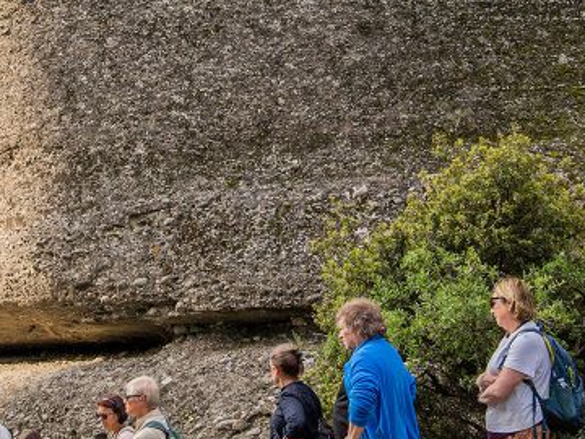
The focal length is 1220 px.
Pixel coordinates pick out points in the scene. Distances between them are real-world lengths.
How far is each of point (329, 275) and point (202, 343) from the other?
2.82m

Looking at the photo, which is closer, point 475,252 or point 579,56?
point 475,252

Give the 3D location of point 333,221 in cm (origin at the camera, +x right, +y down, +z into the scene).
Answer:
(43, 2, 1292)

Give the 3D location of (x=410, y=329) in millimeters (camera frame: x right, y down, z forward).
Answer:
(906, 847, 9501)

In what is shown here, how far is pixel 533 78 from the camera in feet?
46.2

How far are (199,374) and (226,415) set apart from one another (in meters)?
0.67

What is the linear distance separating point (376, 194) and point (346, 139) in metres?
0.77

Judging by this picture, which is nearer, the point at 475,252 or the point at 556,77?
the point at 475,252

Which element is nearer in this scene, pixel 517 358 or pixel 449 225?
pixel 517 358

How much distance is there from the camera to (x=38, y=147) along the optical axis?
13.9 meters

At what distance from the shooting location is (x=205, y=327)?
43.6 feet

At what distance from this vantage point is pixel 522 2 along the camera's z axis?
14.5 m

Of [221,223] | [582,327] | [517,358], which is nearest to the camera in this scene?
[517,358]

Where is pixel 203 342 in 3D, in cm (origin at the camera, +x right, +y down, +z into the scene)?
(-96, 132, 1311)

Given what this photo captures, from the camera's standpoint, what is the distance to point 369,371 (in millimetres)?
7596

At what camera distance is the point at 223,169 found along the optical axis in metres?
13.5

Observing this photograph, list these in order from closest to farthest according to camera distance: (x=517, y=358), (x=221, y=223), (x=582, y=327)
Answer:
(x=517, y=358) → (x=582, y=327) → (x=221, y=223)

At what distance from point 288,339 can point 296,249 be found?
37.3 inches

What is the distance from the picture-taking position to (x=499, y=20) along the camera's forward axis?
47.1 feet

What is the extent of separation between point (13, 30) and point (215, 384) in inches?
201

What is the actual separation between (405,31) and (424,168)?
1869 mm

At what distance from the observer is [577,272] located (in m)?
9.96

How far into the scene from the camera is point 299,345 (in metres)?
12.7
